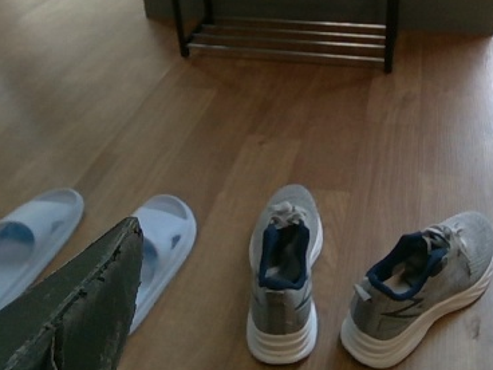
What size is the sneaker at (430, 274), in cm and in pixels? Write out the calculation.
Actual span ≈ 25.2 cm
Opposite edges: (345, 345), (490, 226)
Span in the image = √((490 - 345)² + (345 - 226)²) = 188 px
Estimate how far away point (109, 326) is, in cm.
8.5
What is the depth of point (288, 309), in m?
0.611
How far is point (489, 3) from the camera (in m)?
1.290
